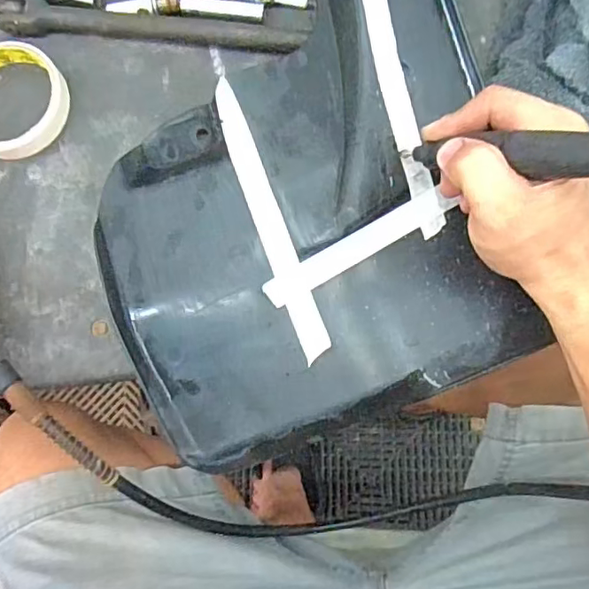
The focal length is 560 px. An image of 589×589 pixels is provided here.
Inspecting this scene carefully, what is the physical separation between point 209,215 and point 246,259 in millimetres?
39

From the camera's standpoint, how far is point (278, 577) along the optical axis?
1.401 ft

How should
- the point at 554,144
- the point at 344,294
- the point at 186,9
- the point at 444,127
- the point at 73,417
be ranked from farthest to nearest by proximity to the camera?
the point at 73,417, the point at 186,9, the point at 344,294, the point at 444,127, the point at 554,144

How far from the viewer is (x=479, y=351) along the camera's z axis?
0.378 meters

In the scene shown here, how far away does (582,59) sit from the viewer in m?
0.375

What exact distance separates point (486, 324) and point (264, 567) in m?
0.246

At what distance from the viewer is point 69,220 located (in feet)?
1.356

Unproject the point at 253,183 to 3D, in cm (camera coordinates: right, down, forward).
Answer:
(-2.8, -7.5, 38.1)

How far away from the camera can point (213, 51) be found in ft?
1.415

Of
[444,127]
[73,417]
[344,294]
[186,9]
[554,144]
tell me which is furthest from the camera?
[73,417]

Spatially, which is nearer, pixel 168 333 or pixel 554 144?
pixel 554 144

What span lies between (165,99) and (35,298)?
7.06 inches

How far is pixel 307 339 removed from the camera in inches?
14.64

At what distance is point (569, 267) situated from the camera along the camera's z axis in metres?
0.316

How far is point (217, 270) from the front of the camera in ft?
1.226

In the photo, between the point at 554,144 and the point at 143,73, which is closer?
the point at 554,144

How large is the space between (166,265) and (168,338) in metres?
0.049

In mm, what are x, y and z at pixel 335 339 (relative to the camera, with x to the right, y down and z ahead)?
(27, 30, 376)

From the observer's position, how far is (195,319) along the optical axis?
0.366 meters

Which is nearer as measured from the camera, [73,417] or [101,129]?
[101,129]

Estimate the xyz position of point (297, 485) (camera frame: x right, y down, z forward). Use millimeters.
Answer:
(3, 292, 867)

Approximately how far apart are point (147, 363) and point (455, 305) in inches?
8.17

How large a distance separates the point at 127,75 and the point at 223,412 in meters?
0.270
